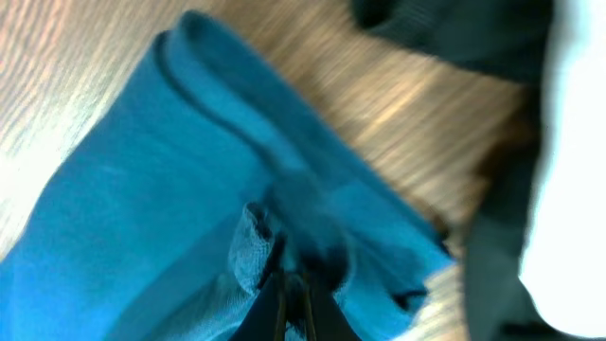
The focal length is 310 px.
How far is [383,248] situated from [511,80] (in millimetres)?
73

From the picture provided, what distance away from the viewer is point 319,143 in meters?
0.111

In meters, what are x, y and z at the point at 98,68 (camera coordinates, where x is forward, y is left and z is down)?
(0.133, 0.088, -0.044)

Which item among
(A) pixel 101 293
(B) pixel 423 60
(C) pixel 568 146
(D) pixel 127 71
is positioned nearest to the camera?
(C) pixel 568 146

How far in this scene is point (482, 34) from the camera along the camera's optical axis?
83 millimetres

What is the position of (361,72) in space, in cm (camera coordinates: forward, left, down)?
(11.1, -2.2, -3.5)

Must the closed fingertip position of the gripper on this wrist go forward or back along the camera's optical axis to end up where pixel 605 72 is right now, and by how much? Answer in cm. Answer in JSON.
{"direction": "back", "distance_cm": 2.5}

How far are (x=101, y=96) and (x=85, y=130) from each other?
22 millimetres

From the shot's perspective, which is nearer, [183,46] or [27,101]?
[183,46]

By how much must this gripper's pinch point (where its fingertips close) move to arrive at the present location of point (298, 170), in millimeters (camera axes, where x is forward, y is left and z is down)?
(14, 0, -34)

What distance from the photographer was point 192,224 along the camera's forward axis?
0.430 feet

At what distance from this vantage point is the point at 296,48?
112 mm

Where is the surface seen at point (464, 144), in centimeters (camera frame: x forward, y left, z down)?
(11.3, -6.1, -0.9)

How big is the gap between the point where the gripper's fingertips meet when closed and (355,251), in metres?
0.031

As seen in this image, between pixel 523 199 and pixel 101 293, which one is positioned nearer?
pixel 523 199

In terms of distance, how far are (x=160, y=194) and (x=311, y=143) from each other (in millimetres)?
66

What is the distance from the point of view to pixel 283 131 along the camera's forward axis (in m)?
0.104

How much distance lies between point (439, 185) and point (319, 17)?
7.8 cm

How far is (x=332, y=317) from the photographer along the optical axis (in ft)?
0.205

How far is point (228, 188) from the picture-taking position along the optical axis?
11.8cm

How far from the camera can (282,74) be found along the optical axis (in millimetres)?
117

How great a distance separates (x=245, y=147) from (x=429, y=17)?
0.216ft

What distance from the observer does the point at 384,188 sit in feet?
0.391

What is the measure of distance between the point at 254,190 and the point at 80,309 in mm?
144

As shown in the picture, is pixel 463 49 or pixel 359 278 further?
pixel 359 278

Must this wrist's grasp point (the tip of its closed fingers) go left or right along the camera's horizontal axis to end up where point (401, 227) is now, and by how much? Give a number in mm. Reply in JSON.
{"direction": "right", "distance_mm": 39}

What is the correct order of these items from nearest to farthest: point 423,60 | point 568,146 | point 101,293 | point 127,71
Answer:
point 568,146
point 423,60
point 127,71
point 101,293
